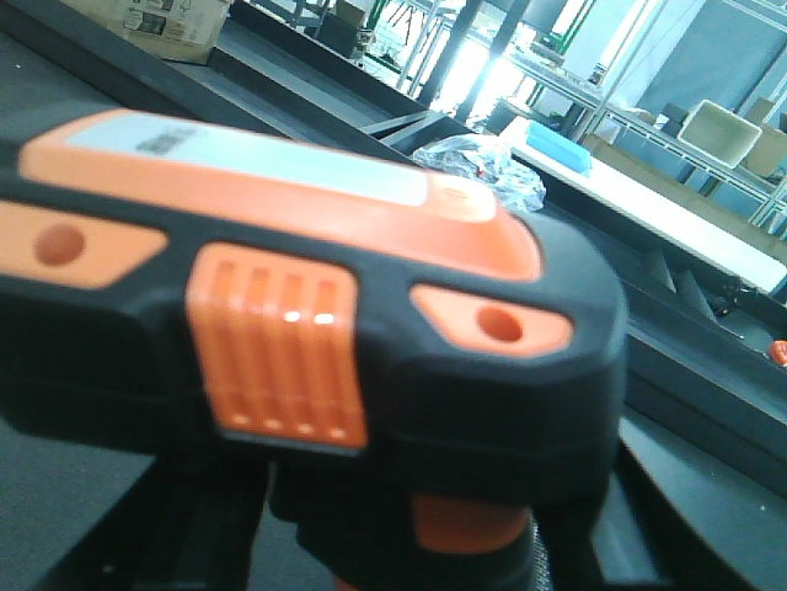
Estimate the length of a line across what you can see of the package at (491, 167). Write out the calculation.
Real span ≈ 28.8 cm
Opposite edges: (439, 140), (544, 195)
Apparent span = sqrt((544 - 439)^2 + (195 - 140)^2) = 119 px
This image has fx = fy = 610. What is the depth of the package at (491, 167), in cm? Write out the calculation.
Depth = focal length * real span / apparent span = 610 * 28.8 / 119 = 147.6 cm
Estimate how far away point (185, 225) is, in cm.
7.1
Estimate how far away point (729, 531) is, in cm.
61.1
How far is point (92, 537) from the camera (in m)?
0.086
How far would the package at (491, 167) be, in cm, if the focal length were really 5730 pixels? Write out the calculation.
Depth = focal length * real span / apparent span = 5730 * 28.8 / 119 = 1386.8 cm
